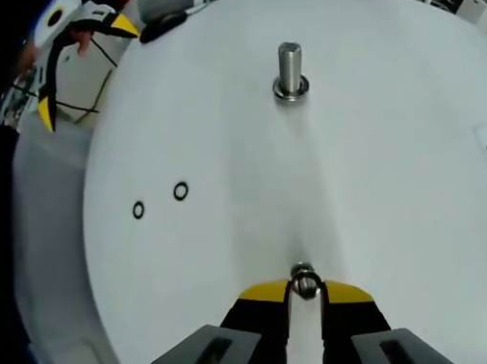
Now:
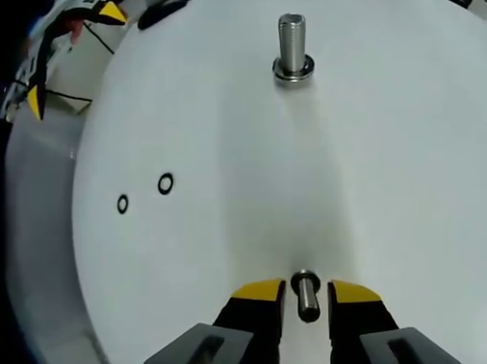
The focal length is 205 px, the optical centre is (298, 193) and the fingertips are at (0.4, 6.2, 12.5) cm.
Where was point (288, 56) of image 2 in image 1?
[286, 78]
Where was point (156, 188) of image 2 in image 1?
[171, 195]
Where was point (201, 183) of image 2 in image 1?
[212, 191]
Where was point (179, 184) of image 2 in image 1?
[191, 192]
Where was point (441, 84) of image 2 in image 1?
[423, 92]
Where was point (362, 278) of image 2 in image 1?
[351, 276]
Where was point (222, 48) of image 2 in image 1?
[224, 66]
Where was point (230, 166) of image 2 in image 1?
[237, 175]
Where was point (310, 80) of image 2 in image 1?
[305, 98]
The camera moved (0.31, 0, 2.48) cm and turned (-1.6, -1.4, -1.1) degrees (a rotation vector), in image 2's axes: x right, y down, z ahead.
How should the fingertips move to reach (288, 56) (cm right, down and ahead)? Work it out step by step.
In image 1: (286, 78)
Lens distortion: too large to triangulate
Estimated depth ≈ 13.2 cm
Right of the camera ≈ -0.8 cm
Down from the camera ≈ -10.7 cm
From the fingertips = (right, down, depth) - fingertips = (-0.8, -10.7, 13.2) - (0.4, 6.2, 12.5) = (-1.2, -16.9, 0.7) cm
Between the fingers? no
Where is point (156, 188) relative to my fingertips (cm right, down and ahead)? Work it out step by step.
In image 1: (171, 195)
Lens distortion: too large to triangulate
Estimated depth ≈ 14.6 cm
Right of the camera ≈ -12.3 cm
Down from the camera ≈ -0.5 cm
From the fingertips = (right, down, depth) - fingertips = (-12.3, -0.5, 14.6) - (0.4, 6.2, 12.5) = (-12.7, -6.7, 2.1) cm
Between the fingers? no
